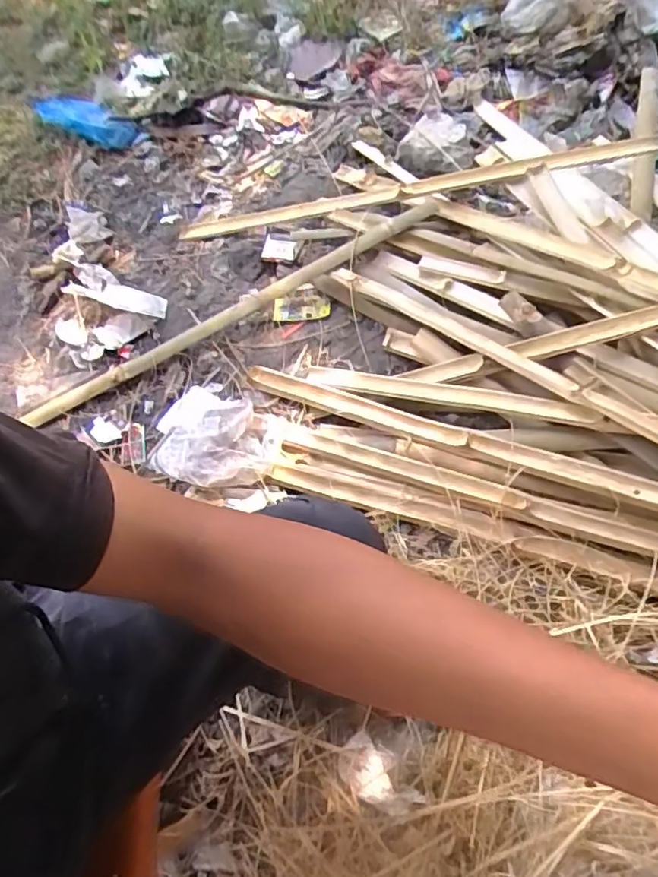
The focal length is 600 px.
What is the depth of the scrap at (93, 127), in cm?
132.8
